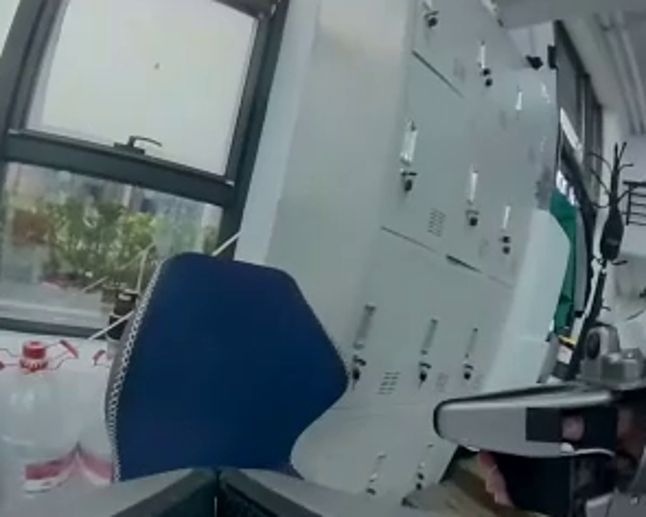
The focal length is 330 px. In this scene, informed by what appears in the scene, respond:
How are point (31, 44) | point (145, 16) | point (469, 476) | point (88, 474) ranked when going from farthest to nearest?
point (469, 476)
point (145, 16)
point (31, 44)
point (88, 474)

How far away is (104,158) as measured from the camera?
1.035 m

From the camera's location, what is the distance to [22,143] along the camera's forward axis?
82.9cm

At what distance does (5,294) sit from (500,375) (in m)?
2.083

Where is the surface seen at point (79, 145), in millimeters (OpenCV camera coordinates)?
(-836, -446, 968)

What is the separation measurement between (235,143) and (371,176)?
0.749 metres

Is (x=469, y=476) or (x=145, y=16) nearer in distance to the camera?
(x=145, y=16)

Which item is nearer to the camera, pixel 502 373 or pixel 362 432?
pixel 362 432

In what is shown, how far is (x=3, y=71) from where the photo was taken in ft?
2.371

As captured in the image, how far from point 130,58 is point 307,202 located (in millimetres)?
908

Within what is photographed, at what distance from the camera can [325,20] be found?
1.153 m

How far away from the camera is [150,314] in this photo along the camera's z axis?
1.334ft

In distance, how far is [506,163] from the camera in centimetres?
123.1

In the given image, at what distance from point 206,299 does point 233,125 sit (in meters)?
1.098

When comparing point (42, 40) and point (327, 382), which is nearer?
point (327, 382)

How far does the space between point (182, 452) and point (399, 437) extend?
83.8 centimetres

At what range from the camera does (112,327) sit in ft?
2.922

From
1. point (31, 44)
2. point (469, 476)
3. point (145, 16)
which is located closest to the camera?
point (31, 44)

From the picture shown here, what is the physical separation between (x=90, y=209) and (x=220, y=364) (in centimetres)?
98.9

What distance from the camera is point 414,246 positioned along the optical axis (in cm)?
93.1

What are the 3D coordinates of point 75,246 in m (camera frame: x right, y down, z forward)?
(-0.931, -0.074, 1.041)

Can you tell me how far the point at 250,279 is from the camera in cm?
58.9

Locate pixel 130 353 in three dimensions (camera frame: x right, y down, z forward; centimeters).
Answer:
(-23.6, 11.8, 35.3)
